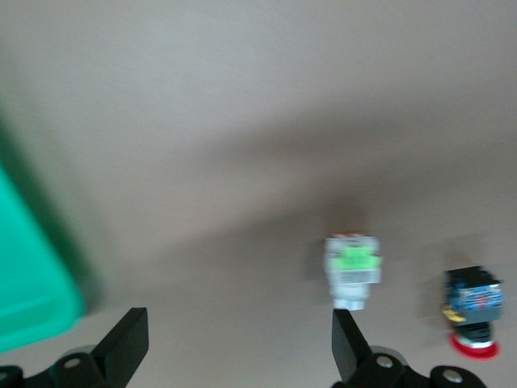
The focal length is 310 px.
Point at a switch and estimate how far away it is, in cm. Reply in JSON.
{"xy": [353, 271], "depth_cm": 25.8}
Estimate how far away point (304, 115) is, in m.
0.246
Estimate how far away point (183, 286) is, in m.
0.296
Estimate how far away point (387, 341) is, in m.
0.318
